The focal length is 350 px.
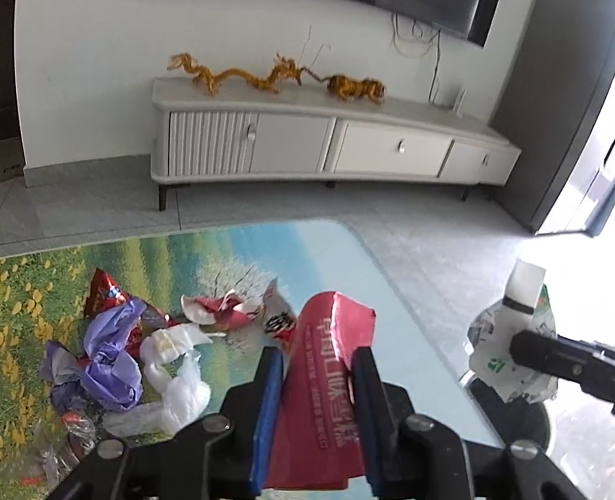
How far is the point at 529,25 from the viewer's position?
1.44 meters

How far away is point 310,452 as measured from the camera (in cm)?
10.0

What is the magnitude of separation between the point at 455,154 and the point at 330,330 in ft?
5.35

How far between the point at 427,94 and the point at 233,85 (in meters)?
1.00

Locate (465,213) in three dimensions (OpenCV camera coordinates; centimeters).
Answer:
(81.8, -19.3, 169.6)

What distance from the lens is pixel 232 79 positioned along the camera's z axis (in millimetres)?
1228

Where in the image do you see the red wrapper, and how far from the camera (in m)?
(323,394), 0.105 m

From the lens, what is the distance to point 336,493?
0.23 metres

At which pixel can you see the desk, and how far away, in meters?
[395,344], 0.356 meters

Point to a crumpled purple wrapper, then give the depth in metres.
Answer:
[111, 360], 0.224 metres

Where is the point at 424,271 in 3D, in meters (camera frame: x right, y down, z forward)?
(0.429, 0.076, 1.241)

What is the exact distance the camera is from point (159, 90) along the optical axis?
1.01 meters

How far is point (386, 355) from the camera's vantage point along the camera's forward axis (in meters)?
0.34

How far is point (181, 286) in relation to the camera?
35.8cm

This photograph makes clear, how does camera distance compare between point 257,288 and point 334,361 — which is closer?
point 334,361

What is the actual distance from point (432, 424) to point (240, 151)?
117.9cm

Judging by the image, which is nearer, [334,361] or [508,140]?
[334,361]

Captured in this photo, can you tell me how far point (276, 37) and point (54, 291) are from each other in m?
1.22

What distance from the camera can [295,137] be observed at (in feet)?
3.94

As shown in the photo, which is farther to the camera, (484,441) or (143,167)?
(143,167)

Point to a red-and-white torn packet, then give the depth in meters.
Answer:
(225, 311), 0.311 meters

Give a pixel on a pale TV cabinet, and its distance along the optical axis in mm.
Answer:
(334,142), 1279 mm
